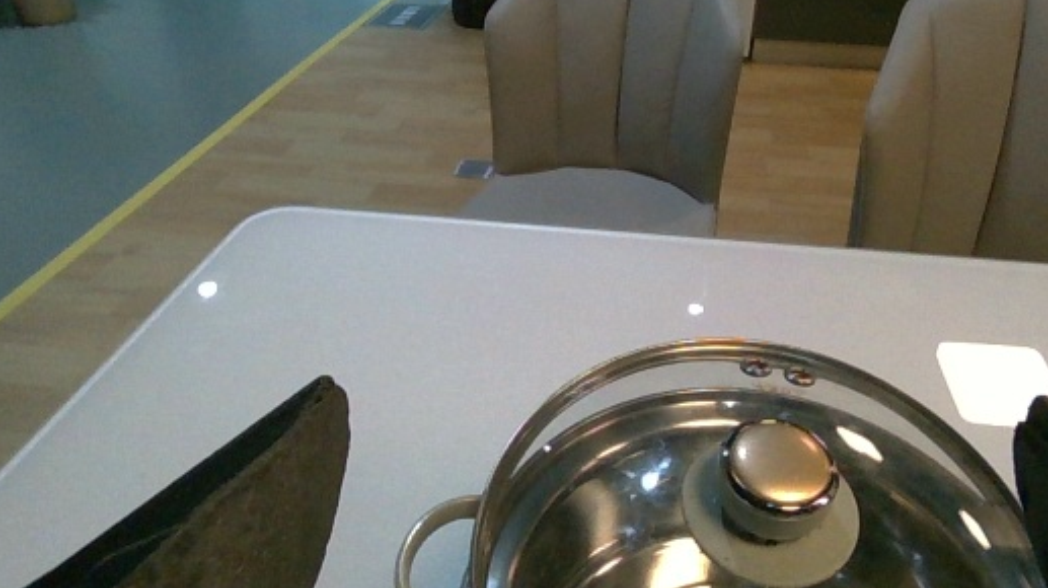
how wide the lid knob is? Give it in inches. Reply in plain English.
About 1.7 in.
